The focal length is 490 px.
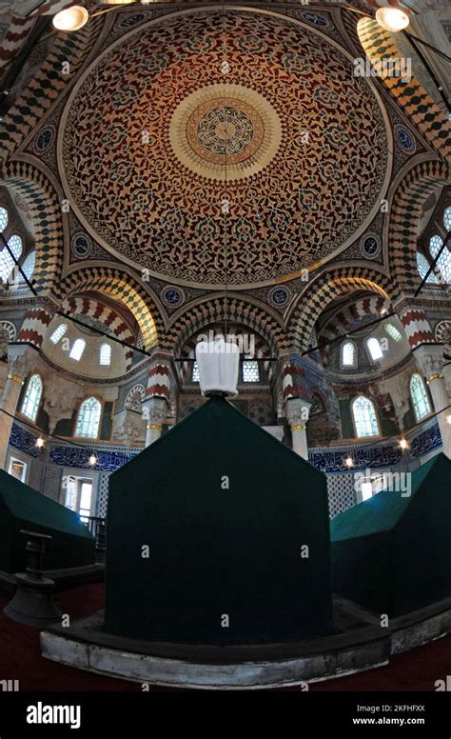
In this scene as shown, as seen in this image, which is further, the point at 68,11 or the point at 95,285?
the point at 95,285

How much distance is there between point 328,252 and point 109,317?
243 inches

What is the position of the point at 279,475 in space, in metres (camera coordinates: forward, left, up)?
(2.72, -0.30, -0.59)

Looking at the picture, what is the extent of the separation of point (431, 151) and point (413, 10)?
187 inches

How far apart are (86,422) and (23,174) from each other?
20.3ft

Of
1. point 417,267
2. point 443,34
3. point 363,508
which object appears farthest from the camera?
point 417,267

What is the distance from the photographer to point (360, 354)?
43.8 ft

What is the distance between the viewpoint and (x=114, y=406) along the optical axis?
43.1ft

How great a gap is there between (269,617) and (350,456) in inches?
390

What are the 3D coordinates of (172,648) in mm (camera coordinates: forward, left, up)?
(2336, 253, -1333)

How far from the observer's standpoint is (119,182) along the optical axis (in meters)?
11.1

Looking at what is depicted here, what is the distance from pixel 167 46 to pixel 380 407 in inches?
369

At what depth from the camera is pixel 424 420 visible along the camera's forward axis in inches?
427

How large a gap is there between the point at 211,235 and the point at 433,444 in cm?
703

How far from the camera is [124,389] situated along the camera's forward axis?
520 inches

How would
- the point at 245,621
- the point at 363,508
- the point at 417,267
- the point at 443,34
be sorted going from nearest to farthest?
1. the point at 245,621
2. the point at 363,508
3. the point at 443,34
4. the point at 417,267

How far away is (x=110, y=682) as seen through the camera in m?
2.20

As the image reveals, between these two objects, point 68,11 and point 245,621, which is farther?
point 68,11

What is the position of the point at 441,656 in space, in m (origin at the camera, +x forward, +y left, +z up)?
(2.45, -1.08, -1.44)

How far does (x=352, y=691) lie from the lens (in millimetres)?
2025

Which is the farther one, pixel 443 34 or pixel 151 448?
pixel 443 34

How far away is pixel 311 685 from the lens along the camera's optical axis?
2217mm

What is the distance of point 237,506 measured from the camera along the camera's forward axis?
2631 mm
